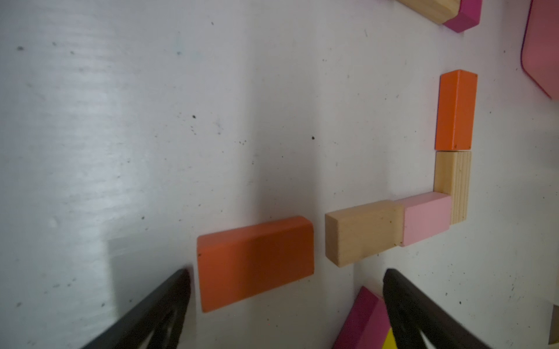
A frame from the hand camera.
Input: Which one's closer to the fingers, the wood block at pixel x=365, y=228 or the orange block at pixel x=251, y=259?
Output: The orange block.
Input: Ignoring left-right and up-down, how far ahead of the fingers along the tool axis is the pink block at pixel x=428, y=208? Measure in mm.
Output: ~67 mm.
Input: What lateral correction lines the TCP up with the pink block at pixel x=428, y=208? Measure in mm.
Output: 116 mm to the right.
